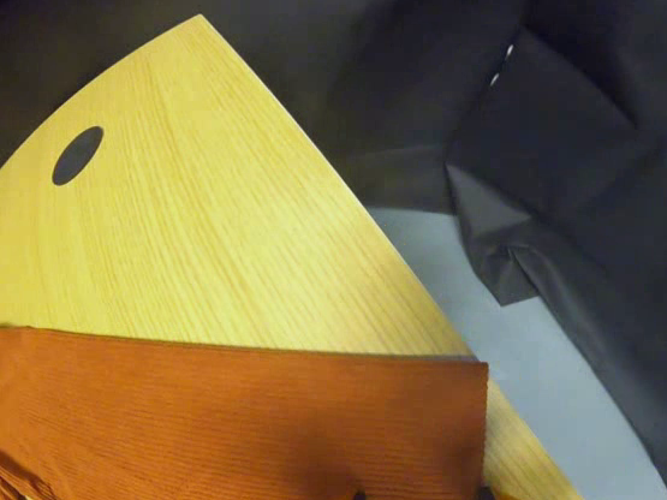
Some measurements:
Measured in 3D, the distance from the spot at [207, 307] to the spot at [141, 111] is 189 mm.
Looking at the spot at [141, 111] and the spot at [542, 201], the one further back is the spot at [542, 201].
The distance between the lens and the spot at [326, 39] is 401 mm.
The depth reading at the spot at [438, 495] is 117 mm.
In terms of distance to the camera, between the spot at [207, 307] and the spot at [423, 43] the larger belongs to the spot at [423, 43].
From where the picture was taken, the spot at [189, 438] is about 151 mm away.
